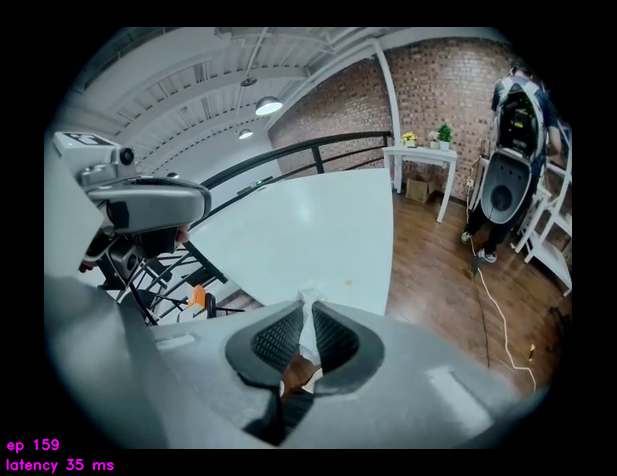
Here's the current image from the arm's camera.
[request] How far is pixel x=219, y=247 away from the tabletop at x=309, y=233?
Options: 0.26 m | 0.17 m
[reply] 0.26 m
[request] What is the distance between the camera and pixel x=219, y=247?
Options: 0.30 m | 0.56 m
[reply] 0.30 m
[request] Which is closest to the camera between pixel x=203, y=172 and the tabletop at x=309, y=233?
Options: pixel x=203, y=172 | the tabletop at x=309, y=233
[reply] the tabletop at x=309, y=233
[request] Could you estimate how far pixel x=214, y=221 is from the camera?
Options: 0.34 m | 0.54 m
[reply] 0.54 m
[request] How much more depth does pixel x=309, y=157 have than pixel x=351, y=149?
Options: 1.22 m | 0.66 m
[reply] 1.22 m
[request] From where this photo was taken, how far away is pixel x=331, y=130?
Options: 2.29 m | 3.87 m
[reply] 2.29 m
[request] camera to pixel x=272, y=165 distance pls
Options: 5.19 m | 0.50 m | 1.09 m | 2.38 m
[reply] 5.19 m
